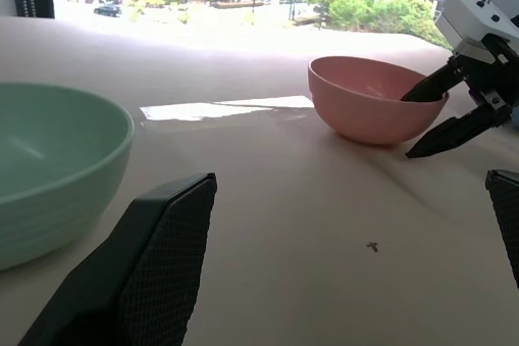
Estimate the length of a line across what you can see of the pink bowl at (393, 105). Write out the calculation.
Real size: about 10.5 cm
Edges: (310, 92), (439, 113)
Size in the image = sqrt((439 - 310)^2 + (113 - 92)^2) = 131 px
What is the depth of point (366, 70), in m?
0.402
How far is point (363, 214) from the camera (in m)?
0.268
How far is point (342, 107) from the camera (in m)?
0.310
